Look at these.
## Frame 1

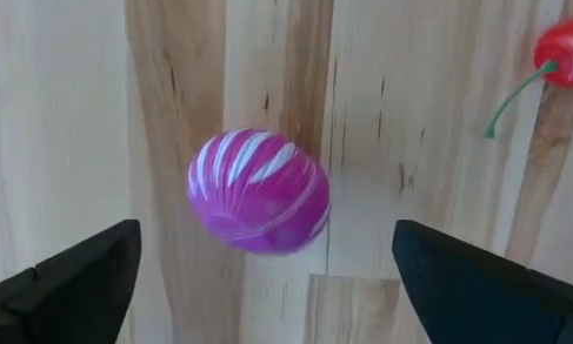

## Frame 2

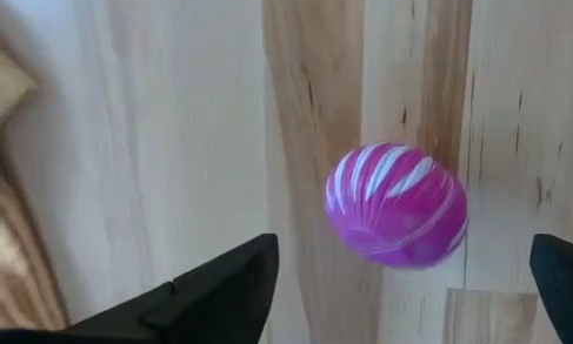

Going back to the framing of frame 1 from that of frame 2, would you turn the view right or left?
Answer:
Right.
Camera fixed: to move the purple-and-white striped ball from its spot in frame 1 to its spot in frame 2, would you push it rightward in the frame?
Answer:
Yes.
